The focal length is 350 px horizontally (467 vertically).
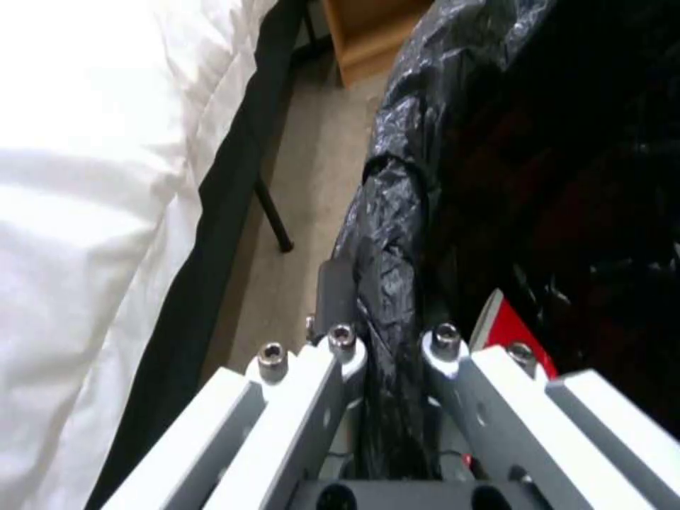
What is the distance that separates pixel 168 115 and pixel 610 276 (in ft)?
1.20

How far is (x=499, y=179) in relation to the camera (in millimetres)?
176

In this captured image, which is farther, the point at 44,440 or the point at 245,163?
the point at 245,163

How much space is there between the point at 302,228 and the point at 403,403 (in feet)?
2.56

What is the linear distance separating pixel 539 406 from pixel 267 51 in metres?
0.87

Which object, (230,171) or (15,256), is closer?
(15,256)

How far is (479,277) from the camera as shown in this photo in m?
0.20

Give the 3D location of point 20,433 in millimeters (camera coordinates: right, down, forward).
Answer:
(-181, 76, 196)

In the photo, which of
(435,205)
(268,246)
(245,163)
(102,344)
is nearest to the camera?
(435,205)

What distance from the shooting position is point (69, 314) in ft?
0.74

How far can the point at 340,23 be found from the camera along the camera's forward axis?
1.30m

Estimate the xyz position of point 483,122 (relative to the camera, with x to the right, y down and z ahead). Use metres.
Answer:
(0.061, -0.042, 0.147)

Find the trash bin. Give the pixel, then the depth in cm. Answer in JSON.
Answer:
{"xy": [524, 163], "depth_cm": 17.5}

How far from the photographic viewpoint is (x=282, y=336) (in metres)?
0.68

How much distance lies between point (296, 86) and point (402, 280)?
1.43 meters

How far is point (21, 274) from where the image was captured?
0.20m

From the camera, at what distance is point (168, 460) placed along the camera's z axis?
0.215ft

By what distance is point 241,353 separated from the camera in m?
0.69
